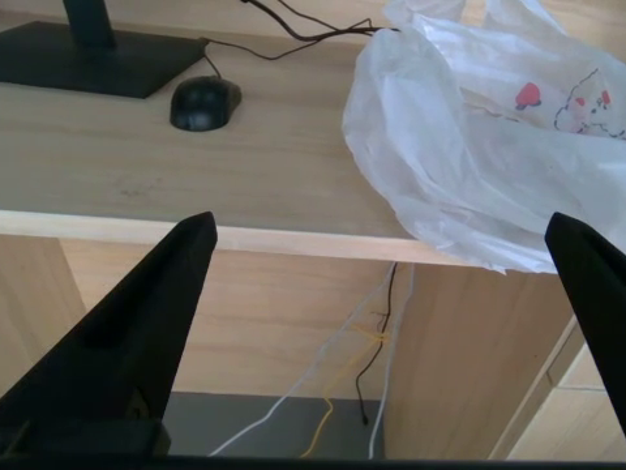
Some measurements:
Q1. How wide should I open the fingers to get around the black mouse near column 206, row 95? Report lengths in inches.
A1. 2.3 inches

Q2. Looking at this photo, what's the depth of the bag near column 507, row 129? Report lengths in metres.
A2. 0.206 metres

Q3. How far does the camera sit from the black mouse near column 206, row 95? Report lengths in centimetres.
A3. 36.3 centimetres

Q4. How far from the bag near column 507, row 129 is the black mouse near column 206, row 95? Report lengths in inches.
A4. 10.4 inches

